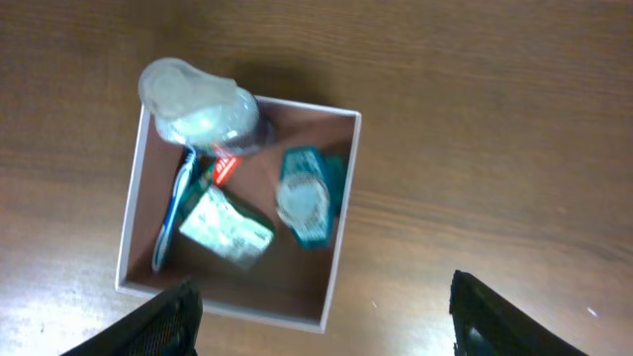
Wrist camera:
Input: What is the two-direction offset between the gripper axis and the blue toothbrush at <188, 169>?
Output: 0.14 meters left; 0.07 meters down.
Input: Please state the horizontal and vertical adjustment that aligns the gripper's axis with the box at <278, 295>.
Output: 0.04 meters left; 0.19 meters down.
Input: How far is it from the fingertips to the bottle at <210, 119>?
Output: About 0.16 meters.
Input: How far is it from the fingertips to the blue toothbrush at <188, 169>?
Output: About 0.29 meters.
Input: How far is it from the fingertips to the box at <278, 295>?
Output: About 0.27 meters.
